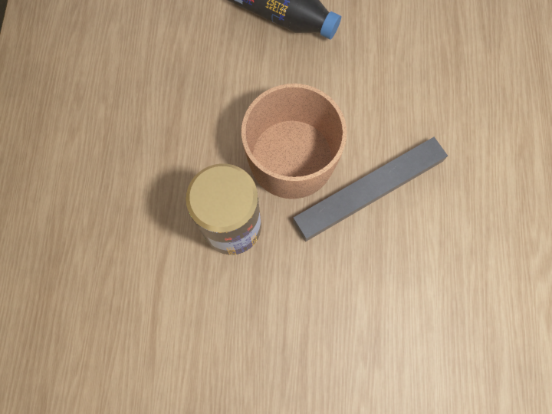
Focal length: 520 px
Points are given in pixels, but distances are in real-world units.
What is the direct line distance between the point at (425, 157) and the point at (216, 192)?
258 mm

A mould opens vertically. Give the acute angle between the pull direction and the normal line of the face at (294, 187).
88 degrees

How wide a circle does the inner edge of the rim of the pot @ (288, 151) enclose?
100 mm

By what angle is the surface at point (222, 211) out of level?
0 degrees

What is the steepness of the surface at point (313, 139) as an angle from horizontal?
0 degrees

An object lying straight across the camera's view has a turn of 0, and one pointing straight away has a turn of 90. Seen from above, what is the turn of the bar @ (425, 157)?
31 degrees

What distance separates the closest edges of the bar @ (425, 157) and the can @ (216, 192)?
36 mm

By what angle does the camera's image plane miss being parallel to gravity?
74 degrees

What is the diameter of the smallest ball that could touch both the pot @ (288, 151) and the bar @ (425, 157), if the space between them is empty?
15 mm

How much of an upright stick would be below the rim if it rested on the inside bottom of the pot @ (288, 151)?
75 mm

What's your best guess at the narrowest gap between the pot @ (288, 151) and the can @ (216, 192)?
20 mm

